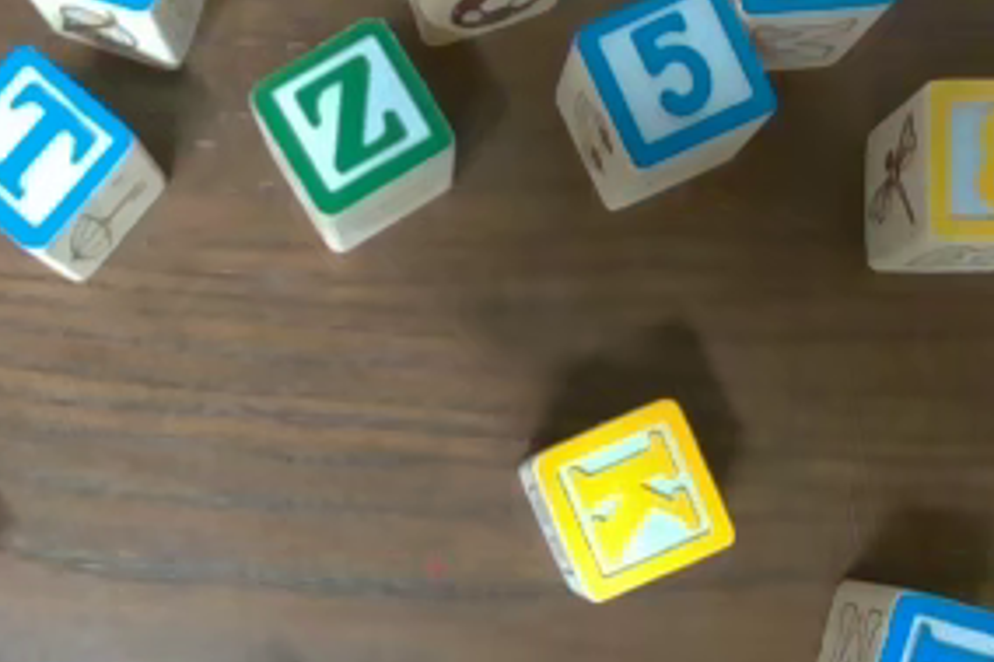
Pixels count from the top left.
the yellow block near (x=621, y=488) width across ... 33 mm
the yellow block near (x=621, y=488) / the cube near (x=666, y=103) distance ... 73 mm
